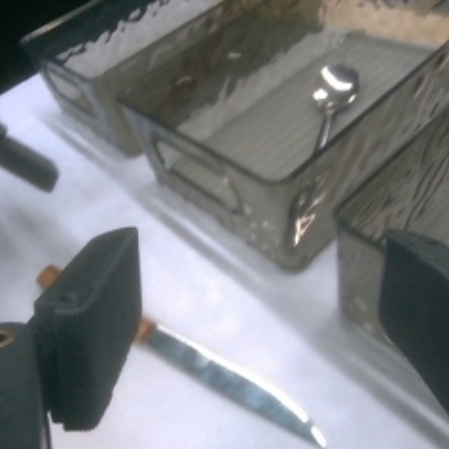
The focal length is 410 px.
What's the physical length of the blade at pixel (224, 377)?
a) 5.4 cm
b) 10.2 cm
b
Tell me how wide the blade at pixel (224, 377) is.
1.6 cm
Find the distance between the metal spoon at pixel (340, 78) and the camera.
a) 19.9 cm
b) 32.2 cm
b
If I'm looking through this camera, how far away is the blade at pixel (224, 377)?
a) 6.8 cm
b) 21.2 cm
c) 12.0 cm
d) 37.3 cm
b
